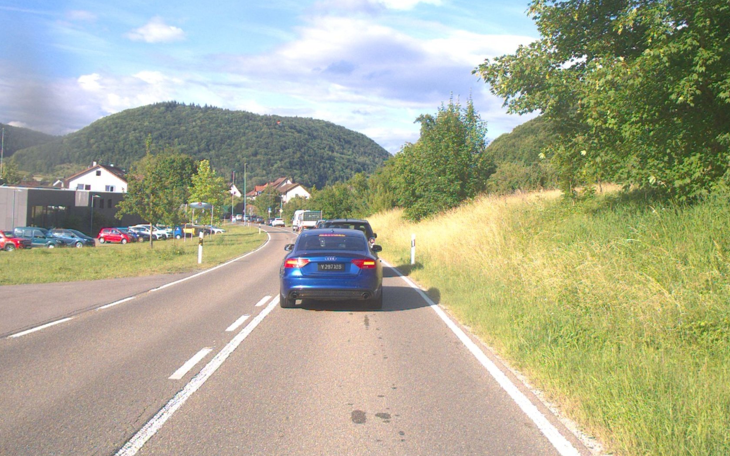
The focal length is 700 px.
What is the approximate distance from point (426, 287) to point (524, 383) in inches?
411

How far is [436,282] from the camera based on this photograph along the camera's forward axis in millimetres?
16846

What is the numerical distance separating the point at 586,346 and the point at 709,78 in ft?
27.1

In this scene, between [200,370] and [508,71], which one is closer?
[200,370]

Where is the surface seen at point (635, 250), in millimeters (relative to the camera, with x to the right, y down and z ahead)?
(4957, 404, 12779)

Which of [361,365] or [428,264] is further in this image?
[428,264]

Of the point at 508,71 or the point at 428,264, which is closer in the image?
the point at 508,71

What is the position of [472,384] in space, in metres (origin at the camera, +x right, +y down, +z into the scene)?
(1.03, 1.43, 6.73)

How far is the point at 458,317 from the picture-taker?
1175cm

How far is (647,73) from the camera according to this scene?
12.4 meters

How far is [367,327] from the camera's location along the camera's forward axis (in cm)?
1035

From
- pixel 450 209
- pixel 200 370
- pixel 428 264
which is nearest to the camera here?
pixel 200 370

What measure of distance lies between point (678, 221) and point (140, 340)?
9.94 m

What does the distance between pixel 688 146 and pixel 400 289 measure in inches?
300

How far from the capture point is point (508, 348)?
8398mm

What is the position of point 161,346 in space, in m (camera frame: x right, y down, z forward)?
(-2.46, 1.37, 8.65)

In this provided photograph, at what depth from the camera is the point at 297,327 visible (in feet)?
33.6

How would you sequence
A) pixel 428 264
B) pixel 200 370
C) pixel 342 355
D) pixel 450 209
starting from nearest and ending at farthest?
pixel 200 370
pixel 342 355
pixel 428 264
pixel 450 209

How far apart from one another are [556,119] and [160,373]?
12255 mm

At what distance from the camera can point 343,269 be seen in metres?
11.7

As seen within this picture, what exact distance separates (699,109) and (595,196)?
9448mm

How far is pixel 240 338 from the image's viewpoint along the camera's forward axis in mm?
9301

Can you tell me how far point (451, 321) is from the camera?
11.0m
